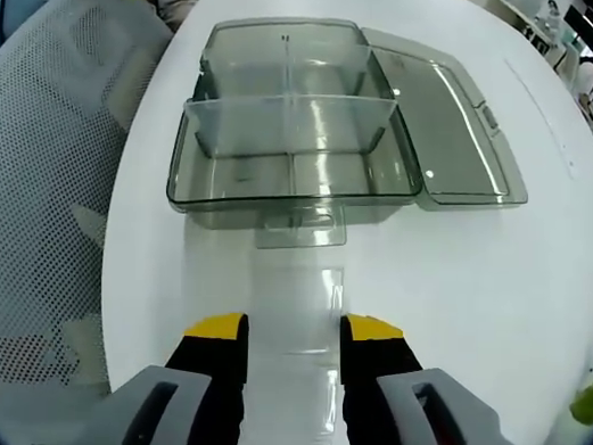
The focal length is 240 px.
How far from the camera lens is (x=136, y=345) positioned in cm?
11.2

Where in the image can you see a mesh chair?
(33, 216)

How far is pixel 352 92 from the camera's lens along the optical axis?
0.17 m

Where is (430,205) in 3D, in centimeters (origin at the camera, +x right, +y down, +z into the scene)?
(6.7, -0.8, 10.7)

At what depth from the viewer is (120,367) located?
0.347ft

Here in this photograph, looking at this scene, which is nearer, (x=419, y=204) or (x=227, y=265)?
(x=419, y=204)

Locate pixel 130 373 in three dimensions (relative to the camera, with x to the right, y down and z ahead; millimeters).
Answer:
(-107, 101, 105)

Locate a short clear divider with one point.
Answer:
(296, 273)

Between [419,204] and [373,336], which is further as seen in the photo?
[419,204]

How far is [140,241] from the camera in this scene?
0.13m

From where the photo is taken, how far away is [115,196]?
140mm

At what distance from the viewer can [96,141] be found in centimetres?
16.0

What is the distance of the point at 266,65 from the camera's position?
0.18 m

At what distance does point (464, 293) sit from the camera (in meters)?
0.13

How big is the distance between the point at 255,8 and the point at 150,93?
0.19 metres

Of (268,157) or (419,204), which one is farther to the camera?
(268,157)

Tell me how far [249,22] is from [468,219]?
22.6 centimetres

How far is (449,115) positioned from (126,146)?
0.836 ft

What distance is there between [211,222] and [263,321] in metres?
0.06
